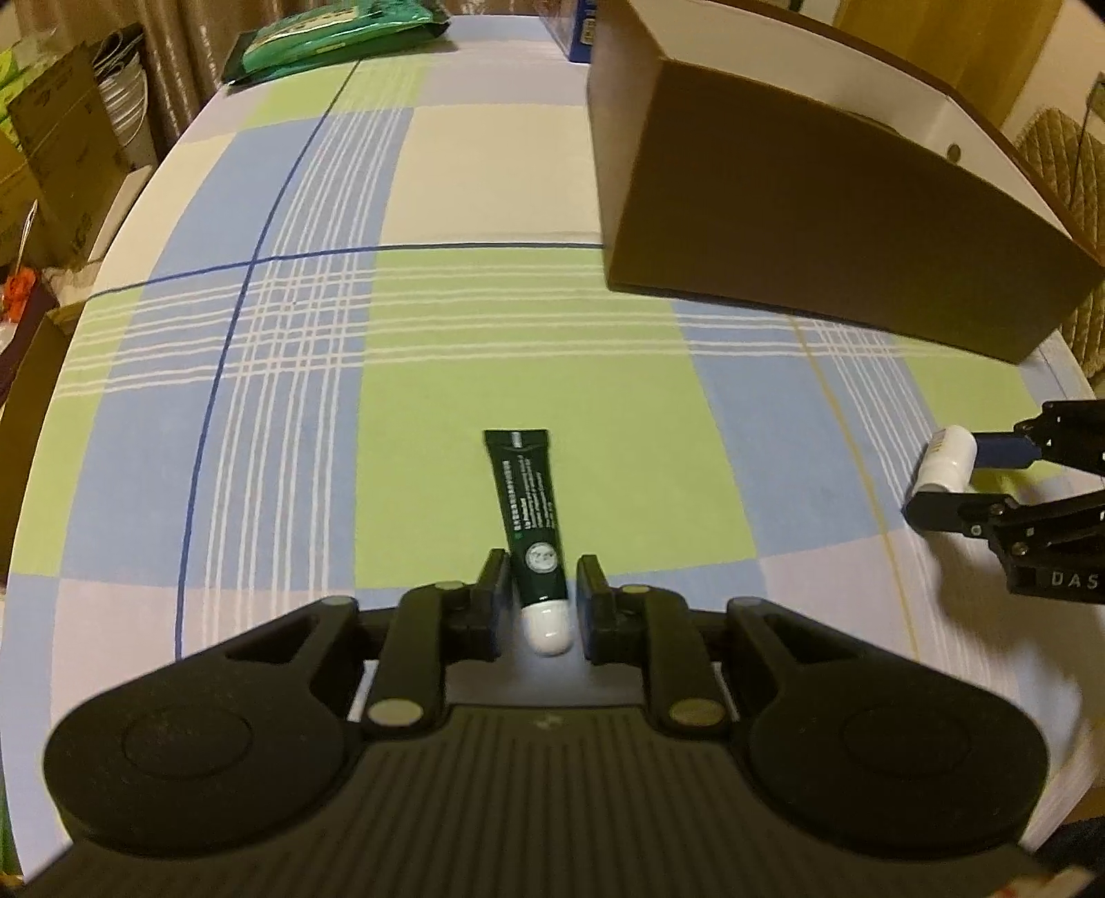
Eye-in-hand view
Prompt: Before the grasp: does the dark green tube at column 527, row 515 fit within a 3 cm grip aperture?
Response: Yes

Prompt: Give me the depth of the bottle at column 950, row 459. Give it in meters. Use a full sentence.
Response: The distance from the camera to the bottle at column 950, row 459 is 0.184 m.

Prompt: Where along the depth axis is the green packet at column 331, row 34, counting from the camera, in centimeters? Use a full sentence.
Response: The green packet at column 331, row 34 lies at roughly 33.8 cm from the camera.

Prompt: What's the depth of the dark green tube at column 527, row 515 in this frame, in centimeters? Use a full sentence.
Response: From where the picture was taken, the dark green tube at column 527, row 515 is about 17.1 cm away.

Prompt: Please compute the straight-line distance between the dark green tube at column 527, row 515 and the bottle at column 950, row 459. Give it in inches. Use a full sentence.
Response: Going straight from the dark green tube at column 527, row 515 to the bottle at column 950, row 459 covers 7.7 in.

